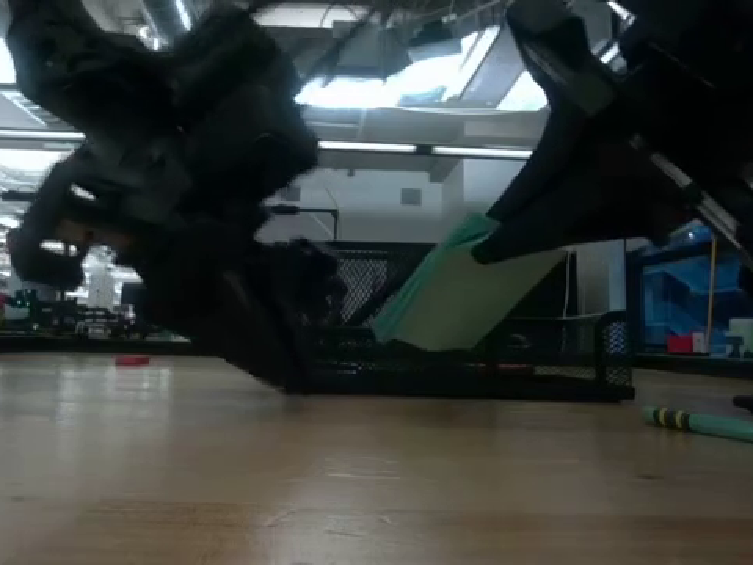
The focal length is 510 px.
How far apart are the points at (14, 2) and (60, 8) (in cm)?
4.7
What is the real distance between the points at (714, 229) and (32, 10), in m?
0.374
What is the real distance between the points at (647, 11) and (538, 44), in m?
0.108
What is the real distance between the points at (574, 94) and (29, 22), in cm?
31.0
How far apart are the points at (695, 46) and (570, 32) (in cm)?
9.9
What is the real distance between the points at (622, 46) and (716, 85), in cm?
5.4
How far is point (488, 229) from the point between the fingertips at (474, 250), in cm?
1.3
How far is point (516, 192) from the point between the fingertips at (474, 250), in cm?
3.3
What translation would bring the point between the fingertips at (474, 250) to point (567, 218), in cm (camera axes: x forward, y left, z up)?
-2.3, -3.3, 1.2
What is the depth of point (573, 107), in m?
0.209
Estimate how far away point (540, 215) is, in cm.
22.1
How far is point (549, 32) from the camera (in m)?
0.226
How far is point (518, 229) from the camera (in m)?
0.226
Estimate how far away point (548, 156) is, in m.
0.224
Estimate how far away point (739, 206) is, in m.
0.164
